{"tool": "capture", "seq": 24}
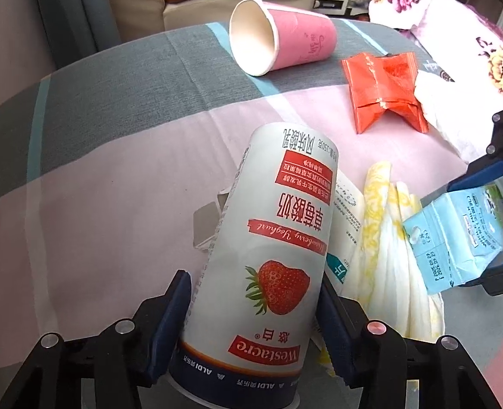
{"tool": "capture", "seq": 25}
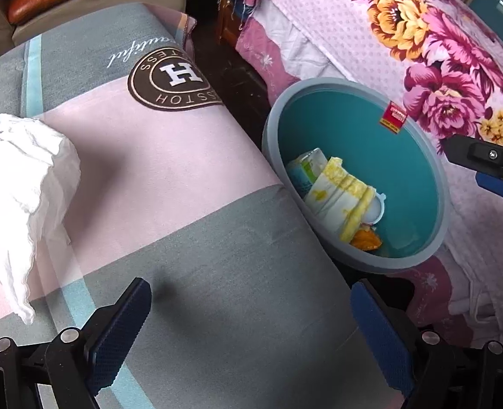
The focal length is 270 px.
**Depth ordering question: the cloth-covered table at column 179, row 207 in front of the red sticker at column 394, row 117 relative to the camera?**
yep

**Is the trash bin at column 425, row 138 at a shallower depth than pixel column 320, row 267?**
nope

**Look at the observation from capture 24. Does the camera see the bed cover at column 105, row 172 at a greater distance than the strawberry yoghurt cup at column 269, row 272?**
yep

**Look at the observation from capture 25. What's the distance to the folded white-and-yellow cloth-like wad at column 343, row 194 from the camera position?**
It's roughly 31.6 cm from the lens.

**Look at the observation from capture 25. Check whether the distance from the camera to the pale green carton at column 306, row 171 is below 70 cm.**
yep

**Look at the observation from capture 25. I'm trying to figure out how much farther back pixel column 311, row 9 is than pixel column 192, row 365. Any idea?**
24.9 cm more distance.

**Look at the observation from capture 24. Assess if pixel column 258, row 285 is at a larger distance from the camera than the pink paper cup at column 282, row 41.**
nope

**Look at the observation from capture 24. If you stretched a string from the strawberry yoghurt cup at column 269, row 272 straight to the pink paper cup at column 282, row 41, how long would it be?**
That's roughly 18.0 cm.

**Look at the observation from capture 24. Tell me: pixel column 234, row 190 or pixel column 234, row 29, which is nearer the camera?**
Should be pixel column 234, row 190.

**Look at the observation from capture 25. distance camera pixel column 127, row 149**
The depth is 14.6 cm.

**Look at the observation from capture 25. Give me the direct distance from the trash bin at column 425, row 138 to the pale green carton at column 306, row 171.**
Close to 17.2 cm.

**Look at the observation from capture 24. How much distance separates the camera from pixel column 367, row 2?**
Close to 117.0 cm.

